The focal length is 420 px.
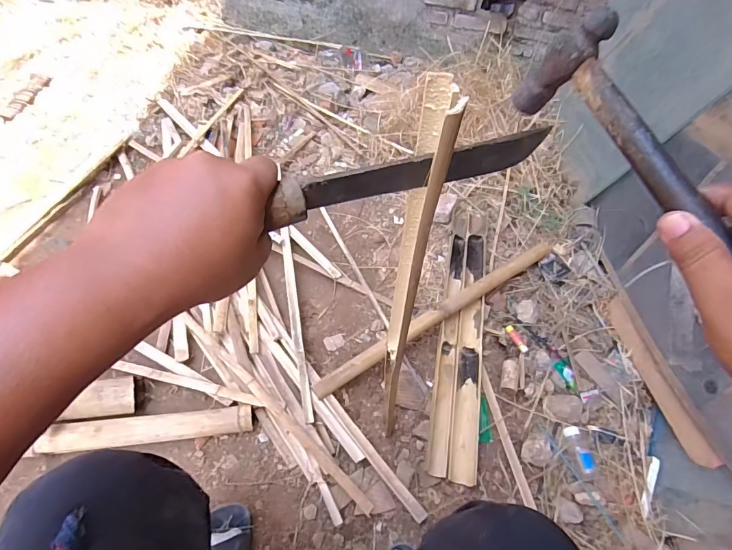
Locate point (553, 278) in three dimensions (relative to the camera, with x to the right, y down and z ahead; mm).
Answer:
(508, 9, 1132)

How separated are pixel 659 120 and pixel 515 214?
0.453 metres

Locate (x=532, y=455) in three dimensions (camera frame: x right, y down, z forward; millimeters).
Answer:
(336, 365, 846)

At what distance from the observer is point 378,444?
2.793 feet

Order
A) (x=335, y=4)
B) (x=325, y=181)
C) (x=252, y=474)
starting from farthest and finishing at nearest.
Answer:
(x=335, y=4)
(x=252, y=474)
(x=325, y=181)

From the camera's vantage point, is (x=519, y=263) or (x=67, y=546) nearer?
(x=67, y=546)

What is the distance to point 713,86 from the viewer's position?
3.475ft

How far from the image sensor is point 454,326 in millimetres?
1006

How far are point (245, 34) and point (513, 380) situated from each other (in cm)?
180.0

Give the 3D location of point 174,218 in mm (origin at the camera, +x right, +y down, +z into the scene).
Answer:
(-103, -30, 231)

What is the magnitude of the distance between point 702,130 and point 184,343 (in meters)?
1.318

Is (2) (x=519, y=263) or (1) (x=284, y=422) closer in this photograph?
(1) (x=284, y=422)

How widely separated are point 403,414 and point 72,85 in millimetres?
1548

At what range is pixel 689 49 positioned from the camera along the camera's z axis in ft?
3.821

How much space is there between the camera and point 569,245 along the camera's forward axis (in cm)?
115.7

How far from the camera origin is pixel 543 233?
1.233 metres

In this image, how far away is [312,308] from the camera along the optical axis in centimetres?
105.8

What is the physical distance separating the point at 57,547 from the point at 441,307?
0.786 m

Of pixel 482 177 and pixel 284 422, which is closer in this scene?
pixel 284 422

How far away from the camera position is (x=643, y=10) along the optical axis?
4.408 ft

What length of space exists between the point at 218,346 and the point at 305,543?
0.414 m

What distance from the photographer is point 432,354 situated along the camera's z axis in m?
0.997

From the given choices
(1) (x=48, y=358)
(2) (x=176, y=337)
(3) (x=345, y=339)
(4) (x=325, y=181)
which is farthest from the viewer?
(3) (x=345, y=339)
